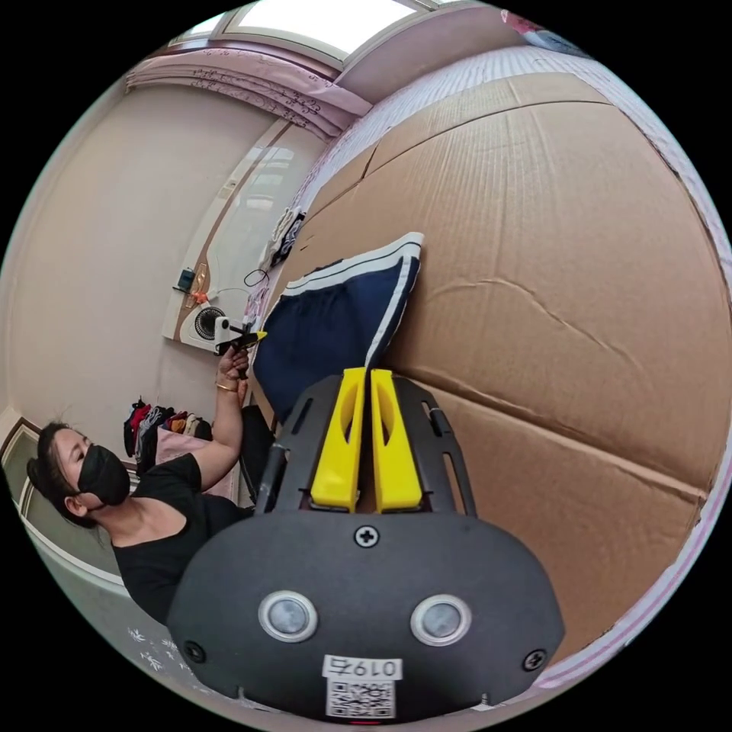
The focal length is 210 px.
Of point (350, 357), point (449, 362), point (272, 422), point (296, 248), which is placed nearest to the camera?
point (449, 362)

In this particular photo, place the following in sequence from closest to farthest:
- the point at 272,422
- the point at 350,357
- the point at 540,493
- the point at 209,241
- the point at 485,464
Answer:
1. the point at 540,493
2. the point at 485,464
3. the point at 350,357
4. the point at 272,422
5. the point at 209,241

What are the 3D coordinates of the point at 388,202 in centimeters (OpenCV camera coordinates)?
(6.0, -52.1, 52.8)

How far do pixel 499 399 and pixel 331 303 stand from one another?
47.8 cm

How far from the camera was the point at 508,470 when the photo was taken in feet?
0.663

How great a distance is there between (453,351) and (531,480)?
196 millimetres

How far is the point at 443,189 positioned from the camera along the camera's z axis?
0.361m

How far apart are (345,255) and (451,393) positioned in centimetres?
59.2

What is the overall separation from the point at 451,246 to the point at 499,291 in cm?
13.8

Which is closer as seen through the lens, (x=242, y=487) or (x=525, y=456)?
(x=525, y=456)

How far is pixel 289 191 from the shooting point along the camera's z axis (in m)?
2.064

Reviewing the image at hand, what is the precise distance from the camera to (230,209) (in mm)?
1801

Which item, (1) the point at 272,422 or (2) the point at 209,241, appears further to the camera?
(2) the point at 209,241

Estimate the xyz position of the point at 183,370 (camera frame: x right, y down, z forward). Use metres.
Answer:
(-2.266, -0.044, 2.047)

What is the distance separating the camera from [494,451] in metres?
0.221

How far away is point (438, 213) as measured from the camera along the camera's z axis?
0.361 m

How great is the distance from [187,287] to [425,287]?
2647 mm

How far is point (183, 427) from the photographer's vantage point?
6.111ft

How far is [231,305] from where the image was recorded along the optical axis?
2024mm

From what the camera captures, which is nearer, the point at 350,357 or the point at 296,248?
the point at 350,357

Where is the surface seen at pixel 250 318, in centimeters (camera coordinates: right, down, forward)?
(-114.3, -54.3, 185.5)

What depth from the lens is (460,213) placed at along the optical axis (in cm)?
31.7

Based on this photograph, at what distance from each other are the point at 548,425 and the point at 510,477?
0.073 meters
